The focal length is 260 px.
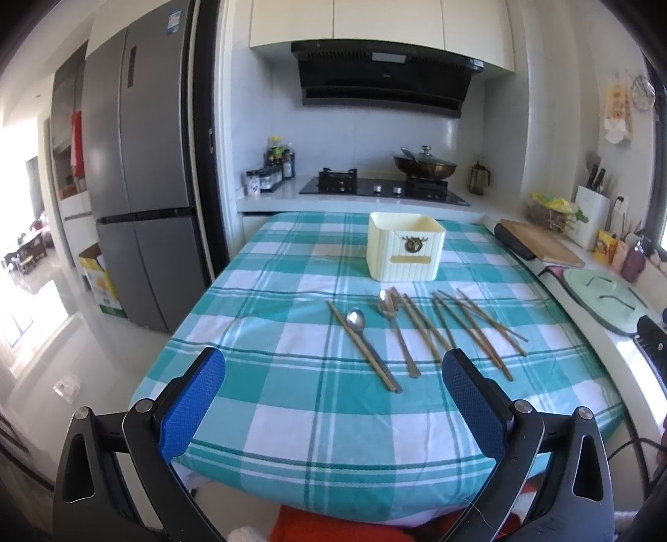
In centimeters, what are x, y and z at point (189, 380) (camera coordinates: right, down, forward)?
(-5.3, 4.0, 8.0)

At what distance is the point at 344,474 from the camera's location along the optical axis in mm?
224

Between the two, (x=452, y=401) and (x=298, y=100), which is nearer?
(x=452, y=401)

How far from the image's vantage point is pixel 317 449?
25.4cm

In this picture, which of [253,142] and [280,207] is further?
[253,142]

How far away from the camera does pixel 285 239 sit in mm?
793

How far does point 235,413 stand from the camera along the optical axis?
289 mm

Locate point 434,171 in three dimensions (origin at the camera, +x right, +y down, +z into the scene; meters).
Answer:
(0.456, -0.452, 1.050)

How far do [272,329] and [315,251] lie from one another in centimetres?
32.5

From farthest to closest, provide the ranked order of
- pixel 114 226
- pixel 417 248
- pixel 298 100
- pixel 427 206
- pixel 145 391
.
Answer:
pixel 298 100 > pixel 114 226 > pixel 427 206 > pixel 417 248 > pixel 145 391

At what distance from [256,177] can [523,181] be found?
47.43 inches

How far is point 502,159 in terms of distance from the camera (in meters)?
1.067

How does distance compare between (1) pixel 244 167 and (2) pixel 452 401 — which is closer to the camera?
(2) pixel 452 401

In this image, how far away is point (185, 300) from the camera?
1.207 metres

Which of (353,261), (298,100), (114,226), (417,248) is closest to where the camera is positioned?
(417,248)

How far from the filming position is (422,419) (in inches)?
11.29

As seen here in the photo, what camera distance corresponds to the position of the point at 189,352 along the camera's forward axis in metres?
0.379

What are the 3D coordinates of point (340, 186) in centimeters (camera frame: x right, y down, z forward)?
(3.4, -39.7, 117.4)

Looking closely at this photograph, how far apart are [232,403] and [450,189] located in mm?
1448

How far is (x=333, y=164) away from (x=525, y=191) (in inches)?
42.06

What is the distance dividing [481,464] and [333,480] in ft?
0.601

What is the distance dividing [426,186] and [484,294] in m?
0.749

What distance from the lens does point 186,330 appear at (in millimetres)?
427
